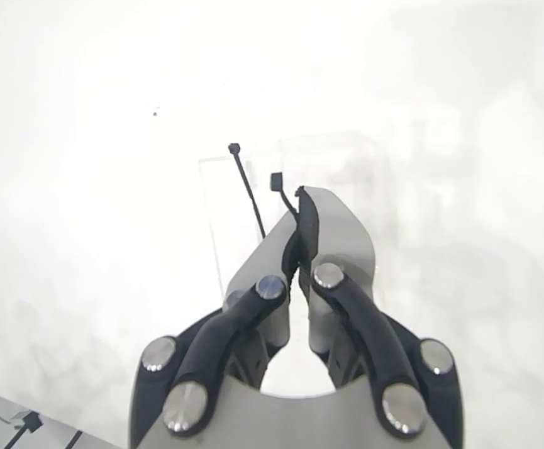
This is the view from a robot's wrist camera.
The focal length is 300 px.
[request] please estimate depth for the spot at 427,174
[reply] 0.14 meters
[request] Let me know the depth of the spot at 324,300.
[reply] 0.08 meters
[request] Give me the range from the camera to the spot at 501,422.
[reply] 0.15 meters
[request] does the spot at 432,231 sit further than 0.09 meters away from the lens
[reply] Yep
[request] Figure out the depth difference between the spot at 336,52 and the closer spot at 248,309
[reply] 0.06 meters
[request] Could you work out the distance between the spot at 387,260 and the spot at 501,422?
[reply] 0.11 meters
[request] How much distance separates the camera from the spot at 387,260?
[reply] 0.16 meters
